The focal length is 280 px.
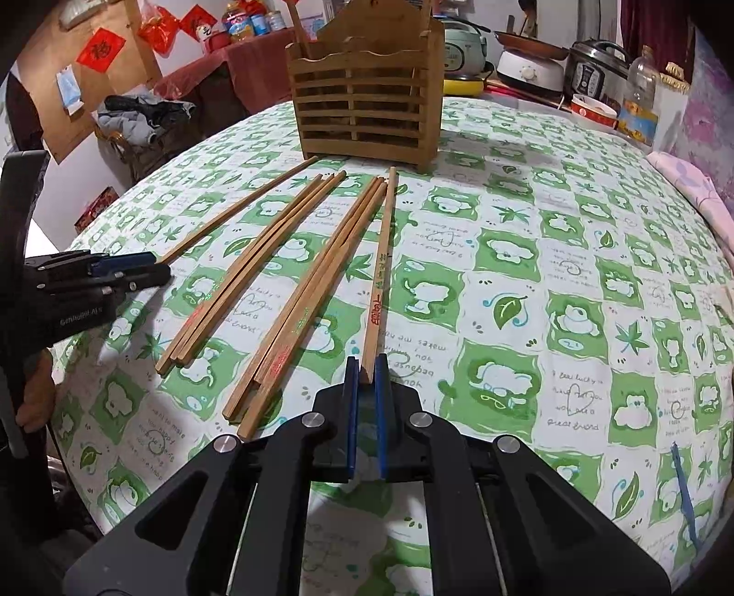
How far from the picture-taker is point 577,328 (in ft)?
0.42

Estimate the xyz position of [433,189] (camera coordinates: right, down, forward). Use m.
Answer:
(0.056, -0.089, 0.225)

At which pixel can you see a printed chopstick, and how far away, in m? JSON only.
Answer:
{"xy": [380, 280], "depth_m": 0.159}

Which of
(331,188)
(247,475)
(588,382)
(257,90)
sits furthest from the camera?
(257,90)

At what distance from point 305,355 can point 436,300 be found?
7.5 centimetres

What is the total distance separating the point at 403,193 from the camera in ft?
0.73

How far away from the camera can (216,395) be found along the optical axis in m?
0.12

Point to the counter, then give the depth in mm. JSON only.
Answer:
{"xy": [574, 239], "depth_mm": 173}

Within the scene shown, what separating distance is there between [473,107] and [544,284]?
43.7cm

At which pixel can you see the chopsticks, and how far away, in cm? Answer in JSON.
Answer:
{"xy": [256, 257], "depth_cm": 17.7}

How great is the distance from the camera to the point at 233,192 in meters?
0.25

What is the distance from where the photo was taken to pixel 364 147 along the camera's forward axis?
254mm

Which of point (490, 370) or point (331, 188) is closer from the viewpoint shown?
point (490, 370)

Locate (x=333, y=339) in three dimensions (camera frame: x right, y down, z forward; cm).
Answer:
(-1.7, 2.3, 14.0)

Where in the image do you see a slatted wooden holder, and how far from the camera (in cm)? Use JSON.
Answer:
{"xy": [367, 106], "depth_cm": 22.1}

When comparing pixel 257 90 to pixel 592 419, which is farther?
pixel 257 90

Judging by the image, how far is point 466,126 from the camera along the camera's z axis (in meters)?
0.34

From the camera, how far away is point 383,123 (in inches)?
9.01

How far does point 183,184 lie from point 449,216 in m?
0.33

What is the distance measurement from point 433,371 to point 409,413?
4.5 centimetres

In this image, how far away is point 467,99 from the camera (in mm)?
467

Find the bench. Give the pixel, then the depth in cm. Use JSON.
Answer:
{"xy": [574, 294], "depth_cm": 14.2}
